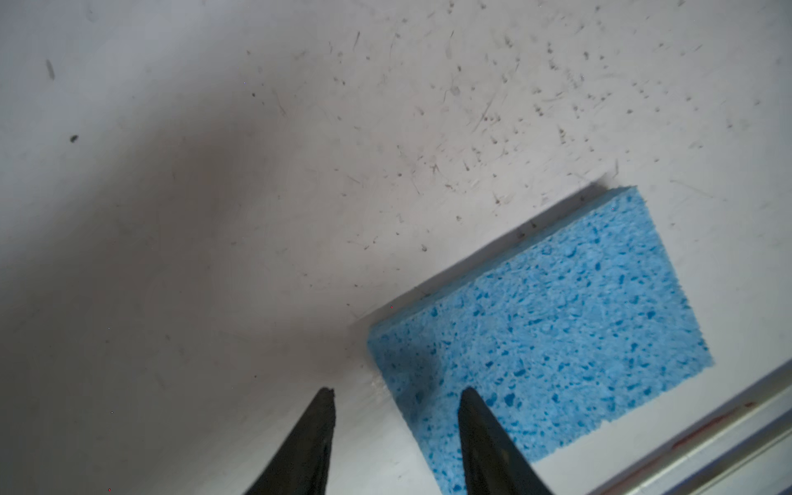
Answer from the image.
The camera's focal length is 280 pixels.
The straight-line distance between the gripper tips and the light-blue sponge located at (x=565, y=328) is 2.8 inches.
